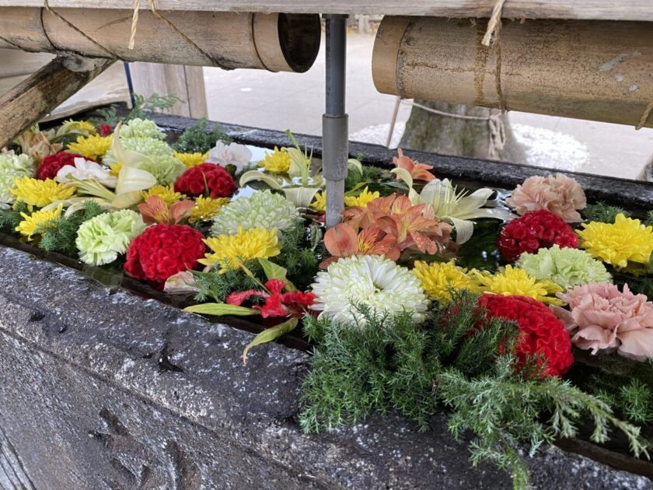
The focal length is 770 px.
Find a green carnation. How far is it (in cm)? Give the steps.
Pixel: (563, 267)
Opposite edges: (517, 260), (609, 273)
Size in the image = √((609 − 517)² + (273 − 260)²) = 93 px
Actual size ≈ 7.4 cm
Distance = focal length × actual size / size in the image = 770 × 7.4 / 93 = 61.3 cm
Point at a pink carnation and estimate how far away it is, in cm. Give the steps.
Pixel: (549, 197)
Opposite edges: (512, 193), (586, 200)
Size in the image = √((586 − 512)² + (200 − 193)²) = 74 px
Actual size ≈ 7.0 cm
Distance = focal length × actual size / size in the image = 770 × 7.0 / 74 = 72.8 cm
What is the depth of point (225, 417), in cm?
51.3
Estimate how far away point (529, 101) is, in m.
0.484
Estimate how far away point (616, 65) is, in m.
0.454
